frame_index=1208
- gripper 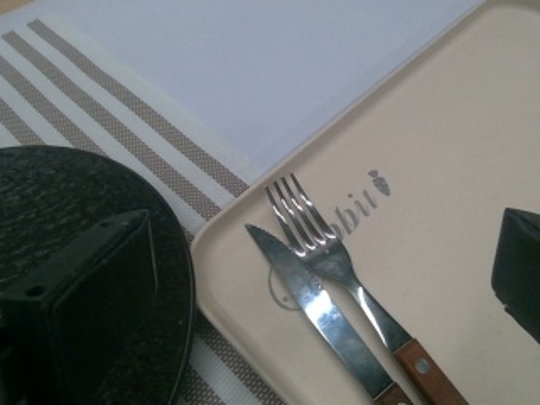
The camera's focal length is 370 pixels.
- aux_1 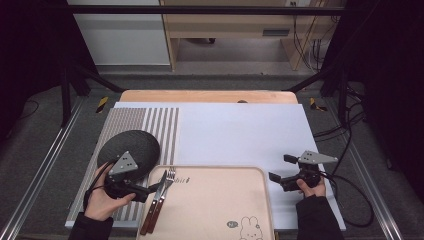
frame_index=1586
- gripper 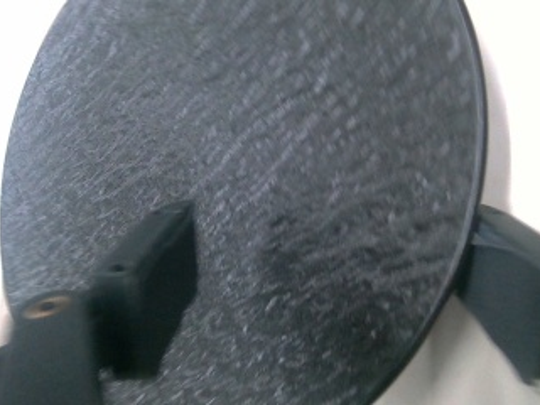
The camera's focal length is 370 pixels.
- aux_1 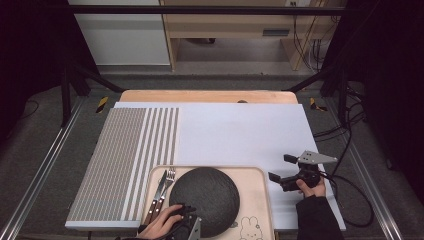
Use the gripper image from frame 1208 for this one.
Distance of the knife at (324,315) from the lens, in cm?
17.9cm
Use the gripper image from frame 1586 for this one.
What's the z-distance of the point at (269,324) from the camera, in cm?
11.2cm
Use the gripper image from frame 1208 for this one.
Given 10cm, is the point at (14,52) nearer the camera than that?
no
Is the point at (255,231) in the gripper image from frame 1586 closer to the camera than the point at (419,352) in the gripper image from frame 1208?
yes
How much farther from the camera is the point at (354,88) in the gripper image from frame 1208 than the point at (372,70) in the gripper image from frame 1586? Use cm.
15.6cm
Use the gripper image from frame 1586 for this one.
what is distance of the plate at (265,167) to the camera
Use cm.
13.4cm
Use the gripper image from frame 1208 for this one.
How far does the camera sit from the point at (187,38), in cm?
31.3cm
